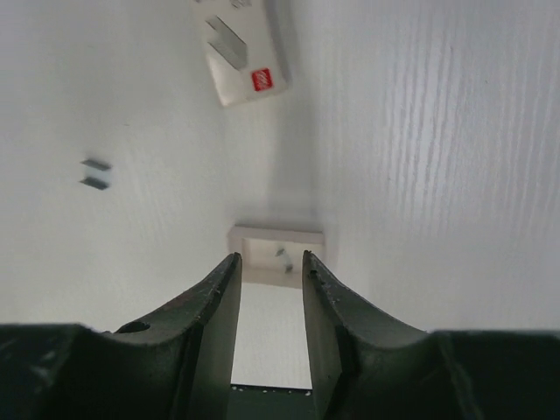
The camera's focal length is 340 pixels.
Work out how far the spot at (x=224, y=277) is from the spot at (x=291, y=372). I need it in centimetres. Best guess: 16.6 centimetres.
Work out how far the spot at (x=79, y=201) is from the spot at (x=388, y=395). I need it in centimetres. Best guess: 21.4 centimetres.
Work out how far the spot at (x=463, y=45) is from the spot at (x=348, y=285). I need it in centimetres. Best guess: 13.6 centimetres.
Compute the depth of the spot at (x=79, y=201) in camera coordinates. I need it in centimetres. It's 20.8 centimetres away.
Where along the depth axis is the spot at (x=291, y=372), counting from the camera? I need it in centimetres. I'd estimate 24.3 centimetres.
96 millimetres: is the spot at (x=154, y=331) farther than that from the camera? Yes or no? No.
